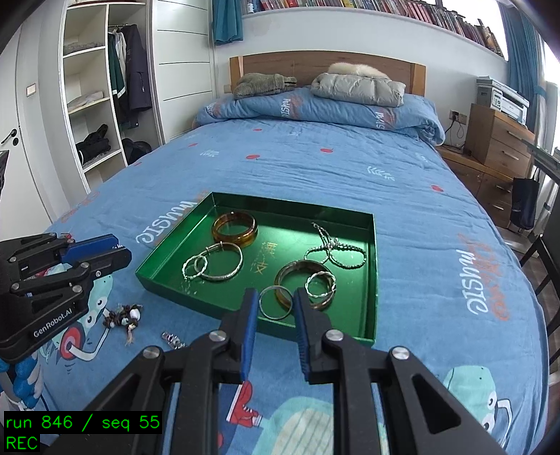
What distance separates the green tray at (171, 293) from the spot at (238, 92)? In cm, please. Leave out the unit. 135.2
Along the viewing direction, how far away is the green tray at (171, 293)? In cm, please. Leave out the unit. 23.4
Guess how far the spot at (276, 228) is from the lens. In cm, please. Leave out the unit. 36.2
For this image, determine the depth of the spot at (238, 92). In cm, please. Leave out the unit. 119.9
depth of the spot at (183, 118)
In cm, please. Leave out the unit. 146.7
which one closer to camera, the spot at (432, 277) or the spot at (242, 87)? spot at (432, 277)
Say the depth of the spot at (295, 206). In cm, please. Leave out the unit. 37.0
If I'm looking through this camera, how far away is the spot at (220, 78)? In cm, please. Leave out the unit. 163.7
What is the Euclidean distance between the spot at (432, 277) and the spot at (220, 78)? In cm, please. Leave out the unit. 213.9
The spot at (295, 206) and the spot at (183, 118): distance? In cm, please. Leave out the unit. 158.2
